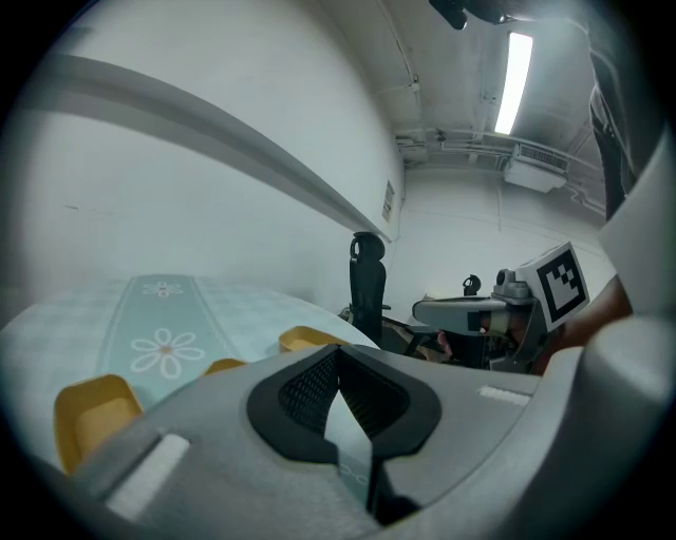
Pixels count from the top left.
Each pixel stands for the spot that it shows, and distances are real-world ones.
The direct distance between point x=454, y=162 and point x=368, y=387 works out to 143.8 in.
From the viewpoint of this photo, point x=341, y=302 is 78.0 in away.
From the lens, point x=236, y=195 is about 28.4 in away.
